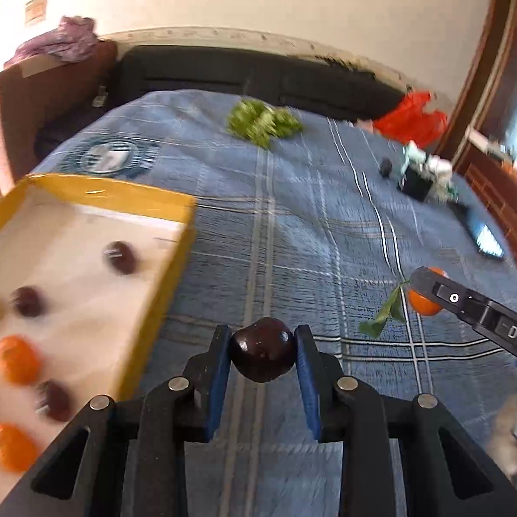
Does the left side of the frame lie nearer to the yellow-rimmed box at (178, 271) than the right side does? Answer: Yes
If the yellow-rimmed box at (178, 271) were pushed directly away from the centre of the photo, which way would it move in the image, left or right? Answer: Left
